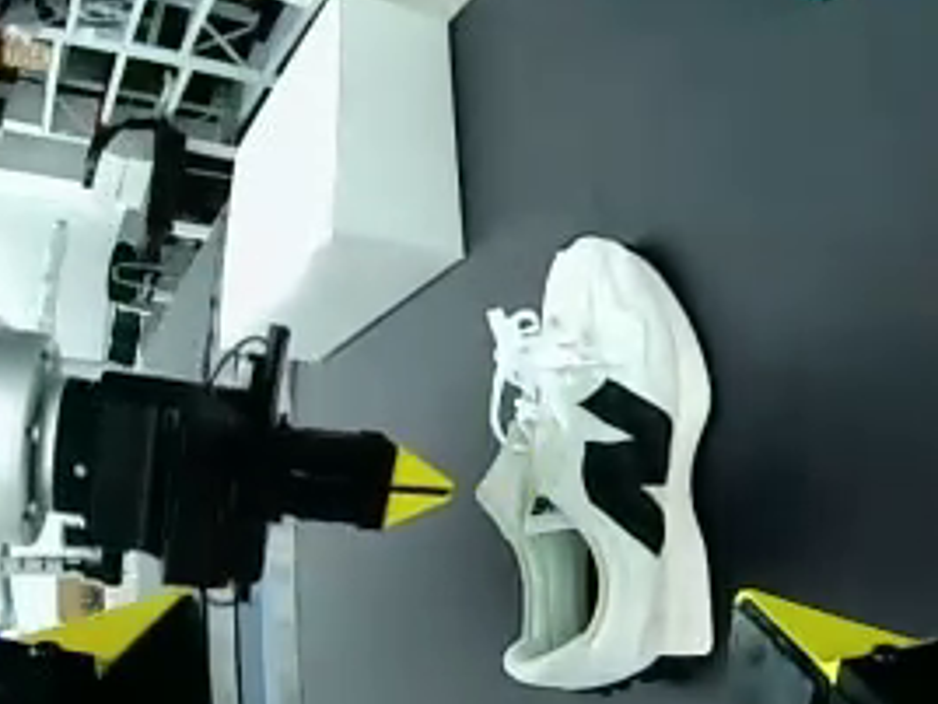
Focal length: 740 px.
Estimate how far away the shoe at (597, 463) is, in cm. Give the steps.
Real size ≈ 11.6 cm
Opposite edges: (498, 465), (690, 462)
Apparent size = √((690 − 498)² + (465 − 462)²) = 192 px
Distance from the camera = focal length × real size ÷ apparent size = 740 × 11.6 ÷ 192 = 44.7 cm
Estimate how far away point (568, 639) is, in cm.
42.5
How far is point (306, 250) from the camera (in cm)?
68.0
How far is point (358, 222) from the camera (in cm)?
65.0
